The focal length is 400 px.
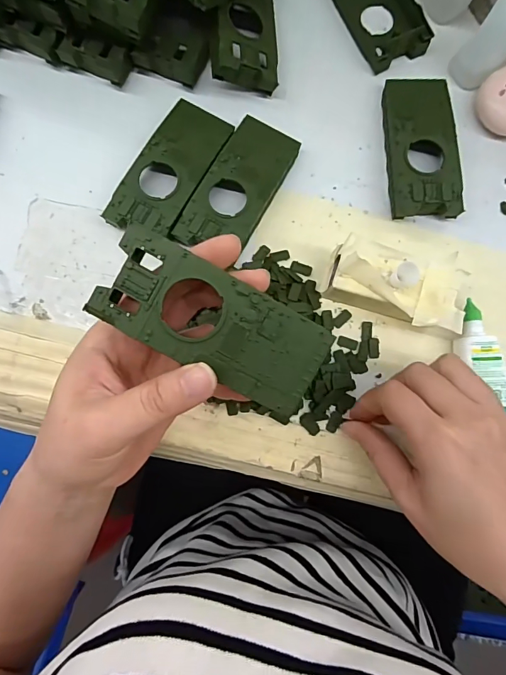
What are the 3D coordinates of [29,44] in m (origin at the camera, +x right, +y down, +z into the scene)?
(-0.159, -0.209, 0.284)

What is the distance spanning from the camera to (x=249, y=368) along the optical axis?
0.182m

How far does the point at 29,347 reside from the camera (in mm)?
267

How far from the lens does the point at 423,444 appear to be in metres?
0.200

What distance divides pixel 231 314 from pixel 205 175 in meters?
0.140

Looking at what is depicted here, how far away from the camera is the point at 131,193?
267 mm

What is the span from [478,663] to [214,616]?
55.3cm

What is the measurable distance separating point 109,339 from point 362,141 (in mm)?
237

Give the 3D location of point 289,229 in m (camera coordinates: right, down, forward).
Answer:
(0.026, -0.079, 0.288)

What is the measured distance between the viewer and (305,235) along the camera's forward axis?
28.8cm

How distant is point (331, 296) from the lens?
282mm

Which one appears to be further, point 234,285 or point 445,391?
point 445,391

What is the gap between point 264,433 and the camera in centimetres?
27.0

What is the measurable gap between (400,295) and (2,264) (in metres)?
0.273

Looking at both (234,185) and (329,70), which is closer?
(234,185)

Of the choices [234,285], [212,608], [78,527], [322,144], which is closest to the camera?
[234,285]

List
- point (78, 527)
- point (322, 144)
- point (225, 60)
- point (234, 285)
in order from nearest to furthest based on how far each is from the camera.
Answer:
point (234, 285) < point (78, 527) < point (225, 60) < point (322, 144)

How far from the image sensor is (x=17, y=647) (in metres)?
0.252

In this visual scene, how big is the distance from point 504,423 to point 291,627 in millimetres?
156

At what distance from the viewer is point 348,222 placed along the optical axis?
290mm

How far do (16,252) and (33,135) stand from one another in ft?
0.291

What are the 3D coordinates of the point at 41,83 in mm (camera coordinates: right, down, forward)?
(-158, -190, 297)

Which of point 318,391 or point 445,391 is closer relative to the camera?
point 445,391
